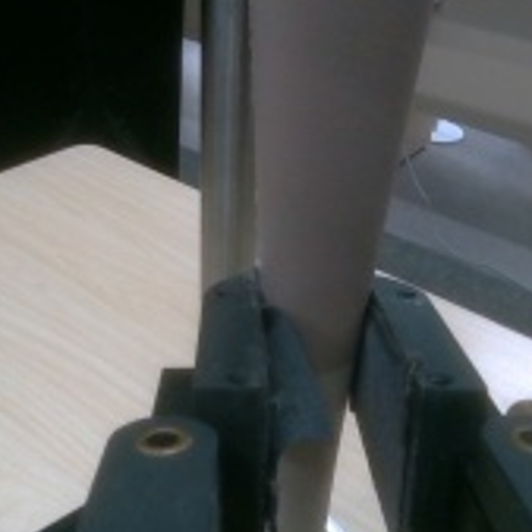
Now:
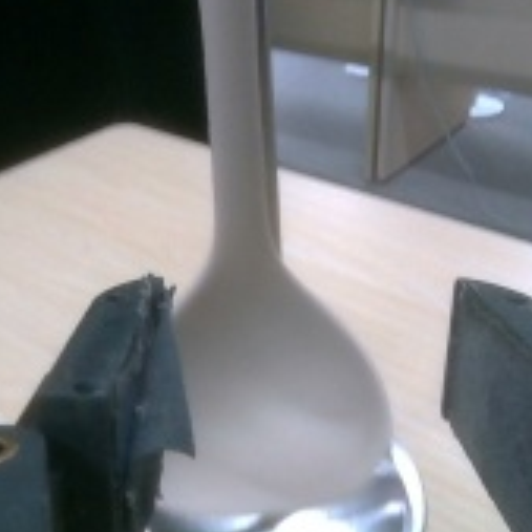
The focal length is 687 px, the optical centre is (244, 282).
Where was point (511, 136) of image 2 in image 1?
[469, 165]
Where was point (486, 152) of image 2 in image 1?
[443, 179]
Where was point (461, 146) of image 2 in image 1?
[418, 170]
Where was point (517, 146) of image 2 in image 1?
[474, 175]
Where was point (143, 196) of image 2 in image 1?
[103, 231]
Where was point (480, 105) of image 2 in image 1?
[440, 130]
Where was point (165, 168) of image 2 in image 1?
[128, 200]
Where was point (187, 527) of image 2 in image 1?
out of view
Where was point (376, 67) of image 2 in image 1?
hidden
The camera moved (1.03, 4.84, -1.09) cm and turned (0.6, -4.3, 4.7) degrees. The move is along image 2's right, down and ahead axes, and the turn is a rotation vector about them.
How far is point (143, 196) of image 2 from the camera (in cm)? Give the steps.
Match in image 1: (103, 231)
Lens distortion: small
Corrected for the turn = (103, 231) rotated by (-0.6, 4.3, -4.7) degrees = (153, 248)
Shift in y = 248 - 196 = 52 px
Pixels from centre = 248 - 282 = -34 px
Depth = (focal length · move down - pixels from centre · move ahead) / shift = (687 · 4.84 - (-34) · (-1.09)) / 52 = (3325.08 - 37.06) / 52 = 3288.02 / 52 = 63.2 cm
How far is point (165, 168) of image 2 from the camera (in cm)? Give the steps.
Match in image 1: (128, 200)
Lens distortion: small
Corrected for the turn = (128, 200) rotated by (-0.6, 4.3, -4.7) degrees = (175, 216)
Shift in y = 216 - 168 = 48 px
Pixels from centre = 216 - 282 = -66 px
Depth = (focal length · move down - pixels from centre · move ahead) / shift = (687 · 4.84 - (-66) · (-1.09)) / 48 = (3325.08 - 71.94) / 48 = 3253.14 / 48 = 67.8 cm
